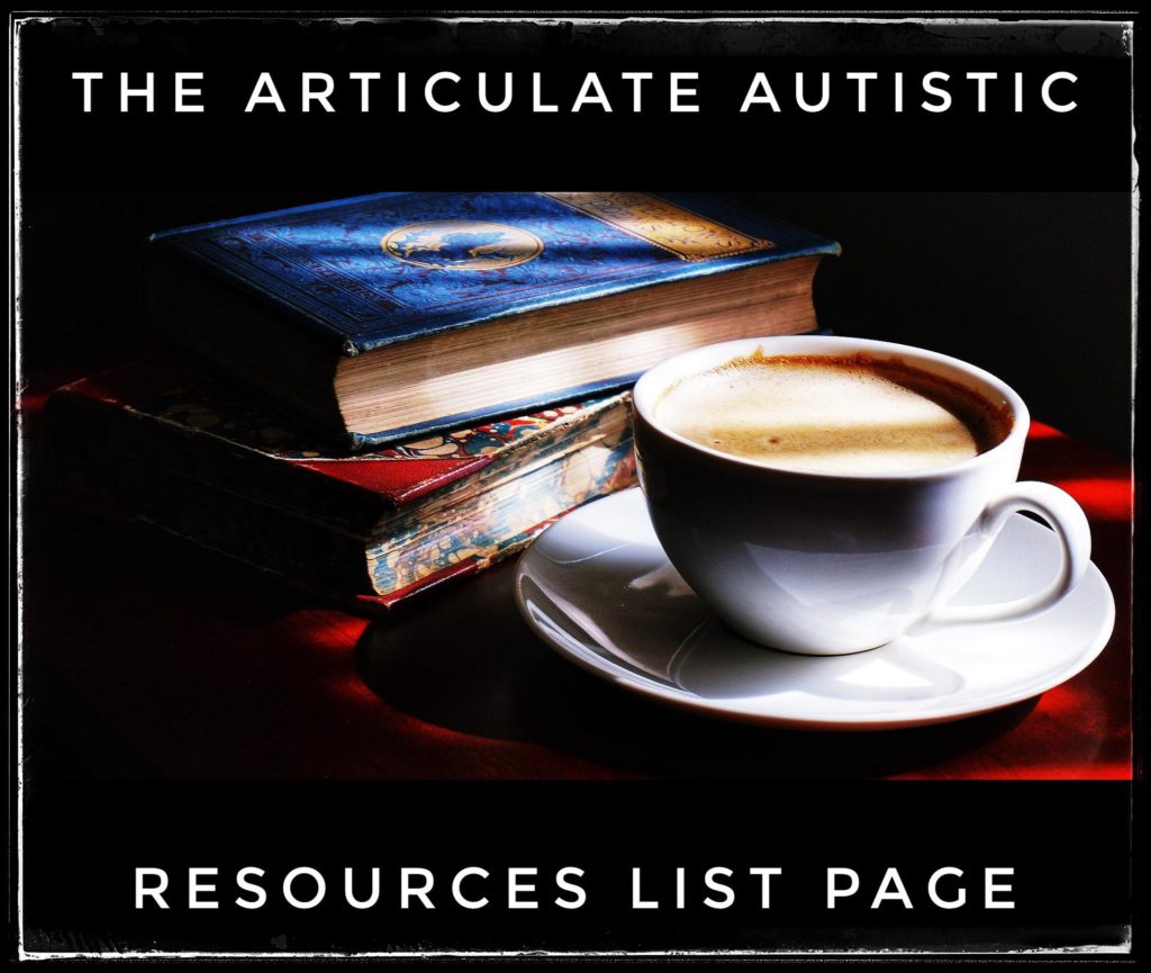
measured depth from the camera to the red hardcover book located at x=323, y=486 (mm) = 523
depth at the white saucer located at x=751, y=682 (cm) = 48.1
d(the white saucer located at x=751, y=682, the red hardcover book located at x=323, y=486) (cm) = 12.9
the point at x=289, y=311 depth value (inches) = 21.5
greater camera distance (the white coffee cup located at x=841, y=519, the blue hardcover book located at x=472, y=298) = blue hardcover book
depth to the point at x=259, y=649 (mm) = 515
